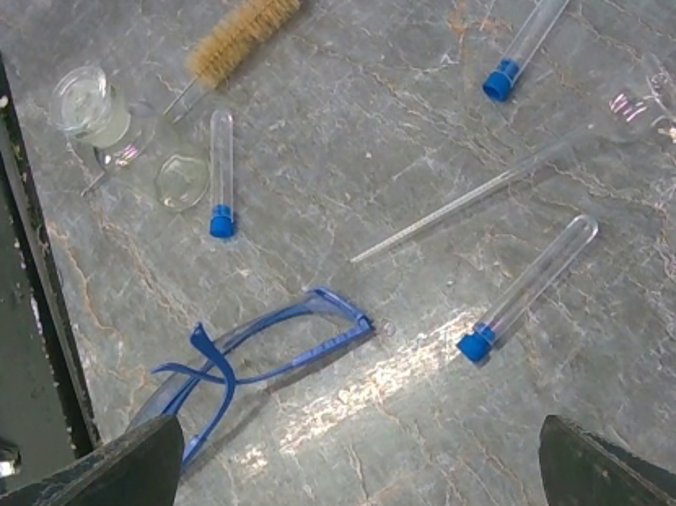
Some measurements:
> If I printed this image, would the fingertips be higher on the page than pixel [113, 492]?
Yes.
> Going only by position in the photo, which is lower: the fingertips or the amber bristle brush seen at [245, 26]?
The fingertips.
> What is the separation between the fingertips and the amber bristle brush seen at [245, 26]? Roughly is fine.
34 centimeters.
